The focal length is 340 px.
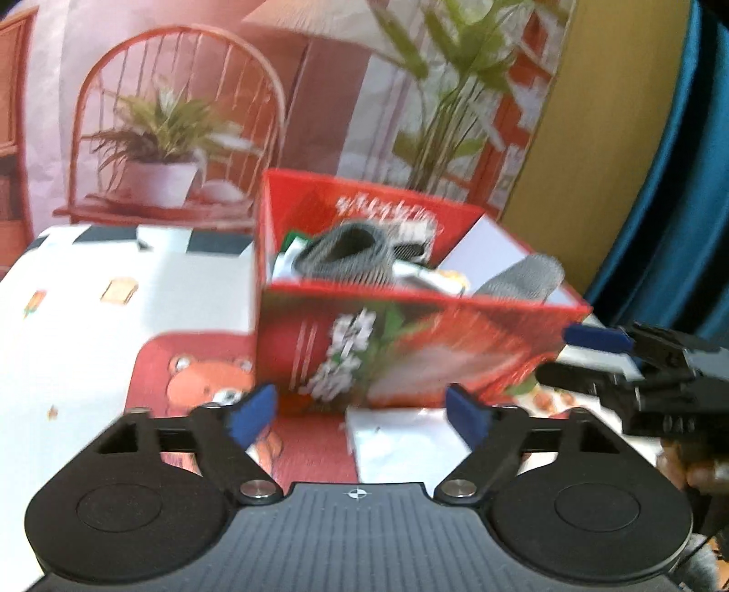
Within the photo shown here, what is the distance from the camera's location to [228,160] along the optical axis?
1.734 ft

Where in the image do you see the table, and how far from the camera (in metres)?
[69, 346], 0.233 metres

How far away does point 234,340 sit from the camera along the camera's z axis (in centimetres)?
31.0

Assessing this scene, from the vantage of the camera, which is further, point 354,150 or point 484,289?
point 354,150

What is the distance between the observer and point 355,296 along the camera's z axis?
0.199 meters

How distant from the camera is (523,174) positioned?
2.157 ft

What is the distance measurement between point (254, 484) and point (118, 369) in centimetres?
25.9

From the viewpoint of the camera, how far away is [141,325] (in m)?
0.286

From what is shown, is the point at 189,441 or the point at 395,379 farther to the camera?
the point at 395,379

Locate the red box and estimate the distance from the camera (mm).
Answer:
(410, 346), 237 mm

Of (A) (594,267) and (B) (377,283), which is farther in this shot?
(A) (594,267)

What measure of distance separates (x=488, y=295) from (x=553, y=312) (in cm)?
6.5

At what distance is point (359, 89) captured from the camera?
1.641 ft

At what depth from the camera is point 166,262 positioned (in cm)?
37.7

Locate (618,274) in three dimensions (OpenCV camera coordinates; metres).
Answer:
(0.600, -0.070, 0.610)

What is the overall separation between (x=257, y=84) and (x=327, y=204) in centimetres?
28.6

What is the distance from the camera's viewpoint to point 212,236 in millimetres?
458

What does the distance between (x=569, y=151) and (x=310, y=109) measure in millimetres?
550

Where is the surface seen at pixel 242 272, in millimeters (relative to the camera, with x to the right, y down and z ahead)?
(-141, -41, 401)
